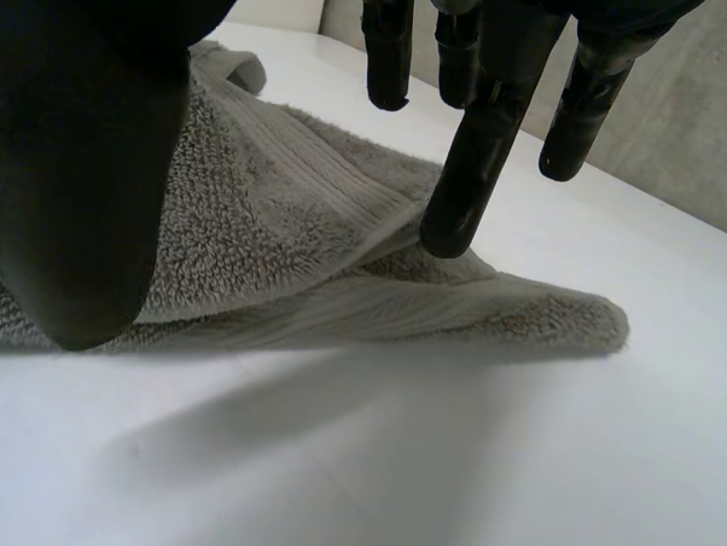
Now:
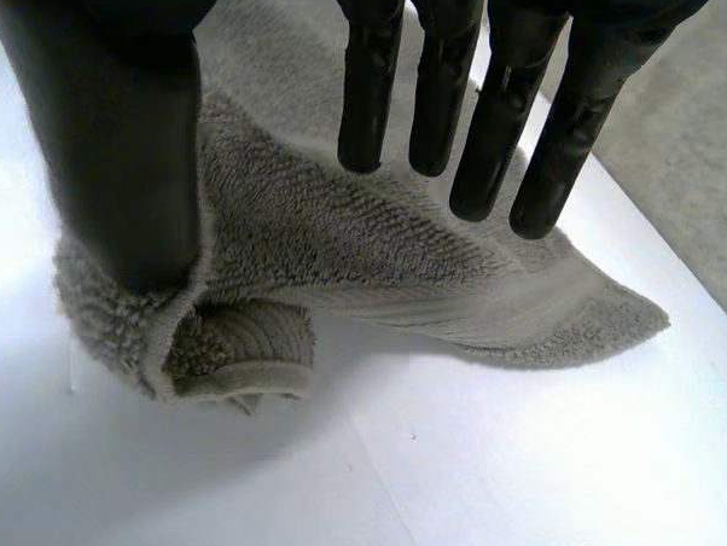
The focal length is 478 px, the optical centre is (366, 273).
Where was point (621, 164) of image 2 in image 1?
[680, 191]
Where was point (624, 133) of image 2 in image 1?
[670, 159]
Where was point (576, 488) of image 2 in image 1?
out of view
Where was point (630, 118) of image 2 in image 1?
[670, 143]
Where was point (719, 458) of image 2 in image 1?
out of view
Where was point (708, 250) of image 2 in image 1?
out of view
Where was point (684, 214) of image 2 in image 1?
out of view
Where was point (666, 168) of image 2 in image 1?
out of view
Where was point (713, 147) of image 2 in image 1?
out of view
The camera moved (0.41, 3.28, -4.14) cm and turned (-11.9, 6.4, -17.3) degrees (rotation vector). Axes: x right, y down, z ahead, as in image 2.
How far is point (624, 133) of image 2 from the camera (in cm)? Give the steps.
In image 1: (670, 159)
Lens distortion: small
With the camera's turn undone = (670, 159) rotated by (11.9, -6.4, 17.3) degrees = (647, 150)
Shift in x = 647 − 624 = 23 px
Pixels from centre = 647 − 366 = 281 px
Depth = (focal length × move right − pixels from centre × move ahead) ÷ shift = (478 × 0.41 − 281 × (-4.14)) ÷ 23 = (195.98 − (-1163.34)) ÷ 23 = 1359.32 ÷ 23 = 59.1 cm
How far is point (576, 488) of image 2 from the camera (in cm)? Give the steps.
In image 1: out of view, so can't triangulate
Depth by eye ≈ 21.7 cm
